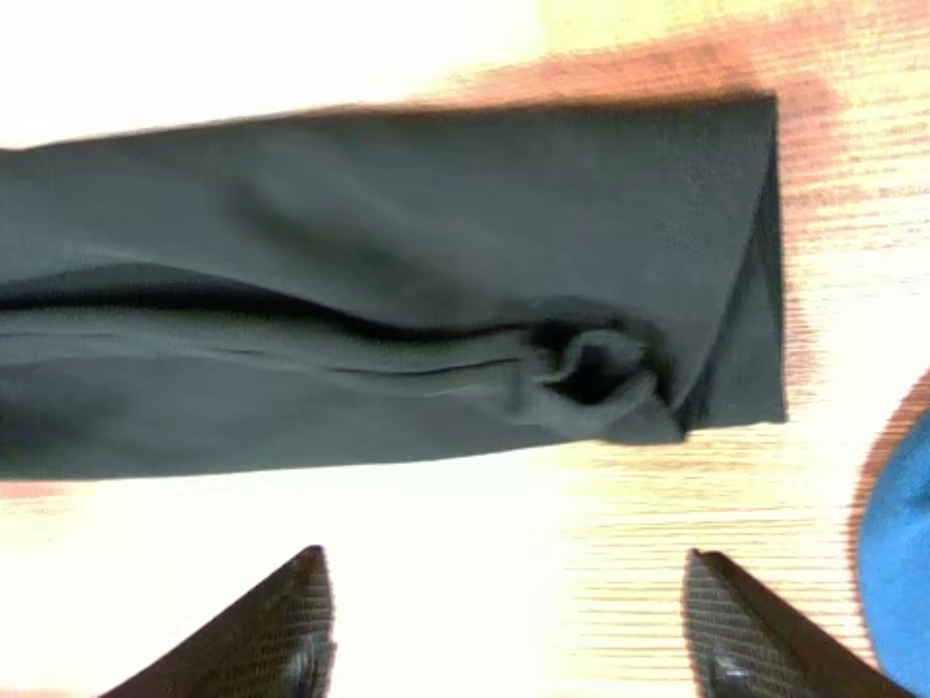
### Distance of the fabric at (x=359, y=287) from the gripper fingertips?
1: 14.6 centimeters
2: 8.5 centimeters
1

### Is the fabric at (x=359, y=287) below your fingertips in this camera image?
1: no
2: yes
1

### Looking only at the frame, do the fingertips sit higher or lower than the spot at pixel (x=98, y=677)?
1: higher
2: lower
1

